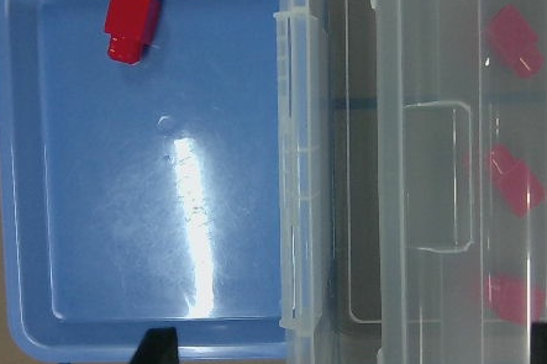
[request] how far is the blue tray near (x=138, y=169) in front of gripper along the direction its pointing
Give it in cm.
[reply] Around 33.7 cm to go.
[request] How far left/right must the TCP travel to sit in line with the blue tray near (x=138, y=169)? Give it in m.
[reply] My estimate is 0.160 m to the left.
